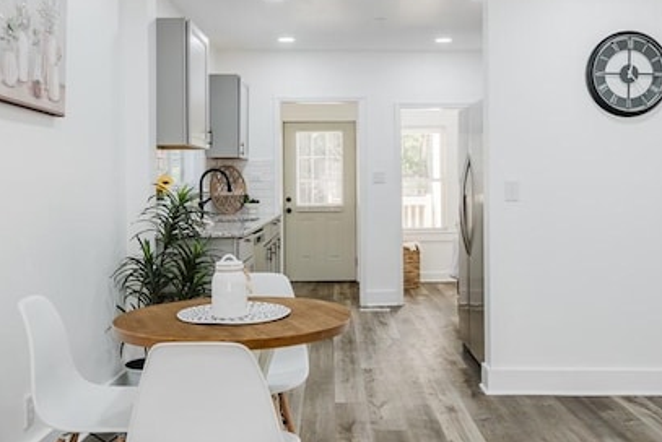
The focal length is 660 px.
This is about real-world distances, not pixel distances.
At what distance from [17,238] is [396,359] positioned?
2947mm

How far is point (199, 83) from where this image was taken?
4266mm

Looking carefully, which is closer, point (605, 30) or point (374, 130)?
point (605, 30)

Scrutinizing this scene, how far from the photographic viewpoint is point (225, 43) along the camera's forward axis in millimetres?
6034

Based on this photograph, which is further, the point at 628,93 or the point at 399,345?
the point at 399,345

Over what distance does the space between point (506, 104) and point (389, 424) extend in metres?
1.98

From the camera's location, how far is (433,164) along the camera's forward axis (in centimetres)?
830

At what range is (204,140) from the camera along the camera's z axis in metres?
4.53

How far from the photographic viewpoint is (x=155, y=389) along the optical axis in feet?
5.42

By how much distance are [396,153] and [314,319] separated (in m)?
4.41

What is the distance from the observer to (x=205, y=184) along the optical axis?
635 centimetres

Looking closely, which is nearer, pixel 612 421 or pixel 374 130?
pixel 612 421

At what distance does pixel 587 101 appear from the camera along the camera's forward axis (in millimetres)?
4013

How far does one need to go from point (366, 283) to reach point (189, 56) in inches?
131

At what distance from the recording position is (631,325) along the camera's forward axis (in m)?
4.08

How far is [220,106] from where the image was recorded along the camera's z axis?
5659 mm

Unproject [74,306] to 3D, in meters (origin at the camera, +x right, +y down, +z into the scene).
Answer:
(-1.19, 0.39, 3.02)

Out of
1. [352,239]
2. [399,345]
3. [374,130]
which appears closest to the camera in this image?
[399,345]

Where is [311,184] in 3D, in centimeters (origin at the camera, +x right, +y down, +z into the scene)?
(-25, -46, 824)

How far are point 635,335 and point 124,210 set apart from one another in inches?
123

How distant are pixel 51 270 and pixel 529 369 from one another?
110 inches

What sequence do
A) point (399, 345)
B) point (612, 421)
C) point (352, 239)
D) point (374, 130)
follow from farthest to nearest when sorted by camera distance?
point (352, 239) → point (374, 130) → point (399, 345) → point (612, 421)

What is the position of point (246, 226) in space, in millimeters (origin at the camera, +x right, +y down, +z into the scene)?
(-637, 40, 4932)
